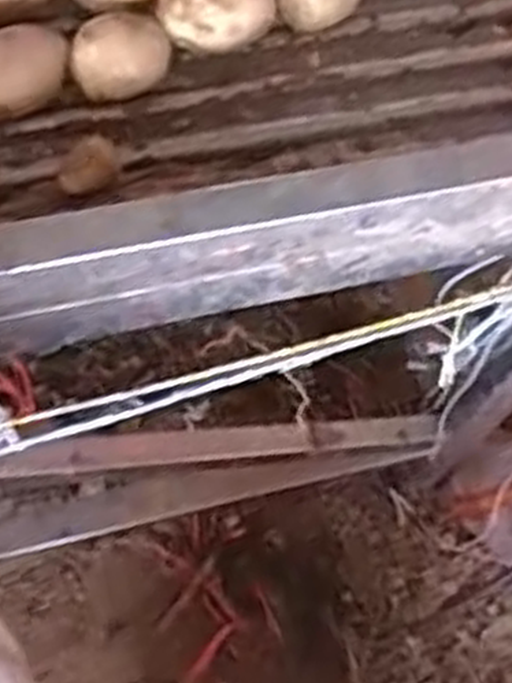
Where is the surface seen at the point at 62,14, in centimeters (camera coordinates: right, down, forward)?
(-11.6, -19.4, 58.4)

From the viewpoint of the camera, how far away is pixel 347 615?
1.20 m

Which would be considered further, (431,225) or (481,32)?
(481,32)

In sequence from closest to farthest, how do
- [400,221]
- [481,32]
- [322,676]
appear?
[400,221] → [481,32] → [322,676]

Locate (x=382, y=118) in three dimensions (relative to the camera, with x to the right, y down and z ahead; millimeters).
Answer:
(74, -129, 574)

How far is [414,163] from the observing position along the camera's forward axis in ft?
1.65

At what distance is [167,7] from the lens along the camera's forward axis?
52.9cm

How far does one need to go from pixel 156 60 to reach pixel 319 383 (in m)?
0.77

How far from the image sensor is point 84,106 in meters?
0.56

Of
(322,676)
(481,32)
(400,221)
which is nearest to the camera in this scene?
(400,221)

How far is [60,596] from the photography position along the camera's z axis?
121.7cm

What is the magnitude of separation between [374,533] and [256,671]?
0.659 feet

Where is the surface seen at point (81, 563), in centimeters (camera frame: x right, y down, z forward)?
(-20.2, 25.4, 122.1)

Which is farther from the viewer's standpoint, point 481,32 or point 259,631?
point 259,631

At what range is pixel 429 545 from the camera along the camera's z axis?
1.22 m

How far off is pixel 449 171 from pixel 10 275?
220mm

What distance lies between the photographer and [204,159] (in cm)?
56.0

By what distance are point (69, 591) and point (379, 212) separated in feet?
2.77

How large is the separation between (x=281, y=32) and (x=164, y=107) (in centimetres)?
8.8

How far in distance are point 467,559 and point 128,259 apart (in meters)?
0.85

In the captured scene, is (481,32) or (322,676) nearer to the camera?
(481,32)

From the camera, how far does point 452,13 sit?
0.61 m

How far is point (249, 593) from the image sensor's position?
121.7 centimetres
